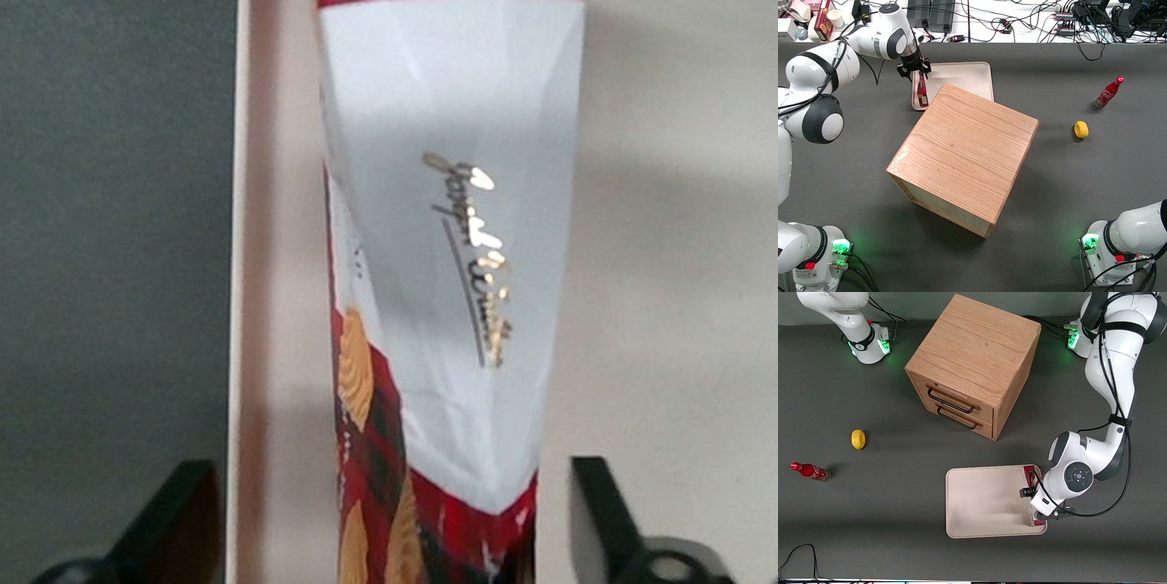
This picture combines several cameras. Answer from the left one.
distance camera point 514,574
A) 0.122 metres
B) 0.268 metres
A
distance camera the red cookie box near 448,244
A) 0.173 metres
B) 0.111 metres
B
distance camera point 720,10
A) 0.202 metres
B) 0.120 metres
A
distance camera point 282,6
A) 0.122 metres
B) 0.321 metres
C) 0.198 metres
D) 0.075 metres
C
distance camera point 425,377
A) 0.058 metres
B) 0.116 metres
B
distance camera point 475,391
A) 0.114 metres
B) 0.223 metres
A
